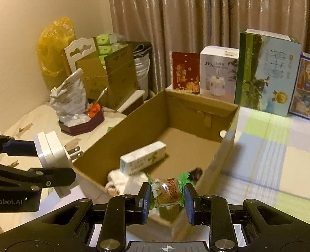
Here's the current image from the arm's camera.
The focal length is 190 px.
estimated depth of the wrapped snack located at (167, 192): 5.4 inches
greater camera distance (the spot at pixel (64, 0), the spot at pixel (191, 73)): the spot at pixel (64, 0)
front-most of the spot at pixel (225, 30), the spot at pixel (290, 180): the spot at pixel (290, 180)
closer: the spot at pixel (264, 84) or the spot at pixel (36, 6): the spot at pixel (264, 84)
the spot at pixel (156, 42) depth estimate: 65.8 inches
